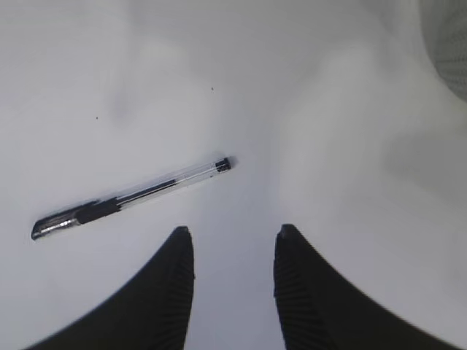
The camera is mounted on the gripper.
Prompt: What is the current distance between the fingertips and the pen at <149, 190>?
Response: The pen at <149, 190> sits 13.8 centimeters from the gripper's fingertips.

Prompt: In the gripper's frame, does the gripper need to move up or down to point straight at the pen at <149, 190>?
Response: In gripper coordinates, the vertical direction toward the pen at <149, 190> is down.

